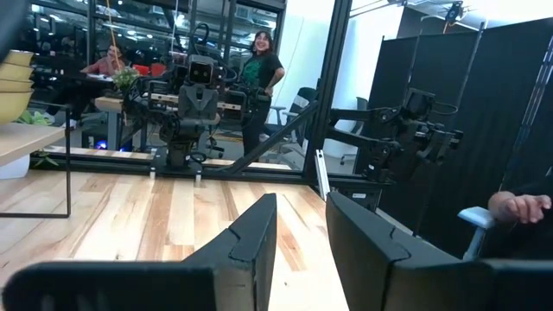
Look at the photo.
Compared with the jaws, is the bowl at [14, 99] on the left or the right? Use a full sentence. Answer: Relative to my fingers, the bowl at [14, 99] is on my left.
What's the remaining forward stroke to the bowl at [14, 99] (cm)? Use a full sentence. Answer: Measured along the approach axis, the fingertips are short of the bowl at [14, 99] by 24.3 cm.
